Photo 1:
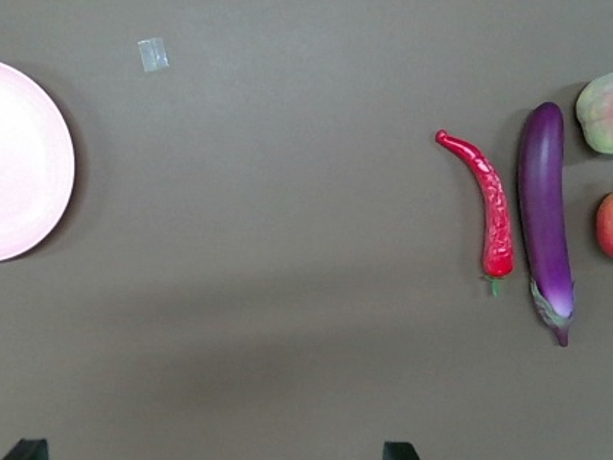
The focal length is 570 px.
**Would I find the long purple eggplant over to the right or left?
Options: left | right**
right

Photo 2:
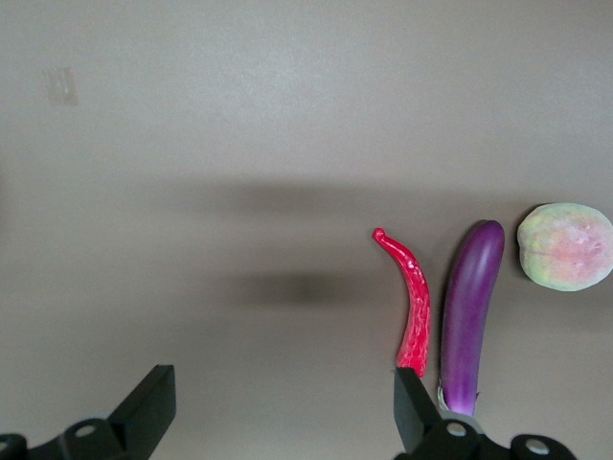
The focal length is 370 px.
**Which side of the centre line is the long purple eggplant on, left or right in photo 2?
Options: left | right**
right

